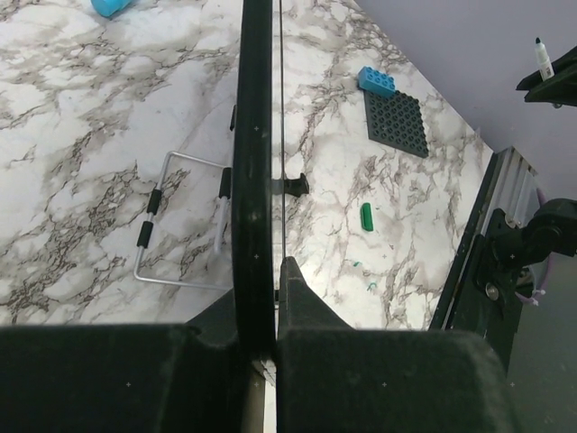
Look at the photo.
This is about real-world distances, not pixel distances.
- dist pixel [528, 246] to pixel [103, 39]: 663 millimetres.
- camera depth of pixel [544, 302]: 645 millimetres.
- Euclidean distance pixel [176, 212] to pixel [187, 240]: 33 millimetres.
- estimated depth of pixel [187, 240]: 377 millimetres.
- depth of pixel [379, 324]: 457 millimetres.
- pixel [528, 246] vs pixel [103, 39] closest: Pixel [103, 39].
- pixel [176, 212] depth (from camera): 381 millimetres.
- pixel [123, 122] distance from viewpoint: 389 millimetres.
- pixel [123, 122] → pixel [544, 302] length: 749 millimetres.
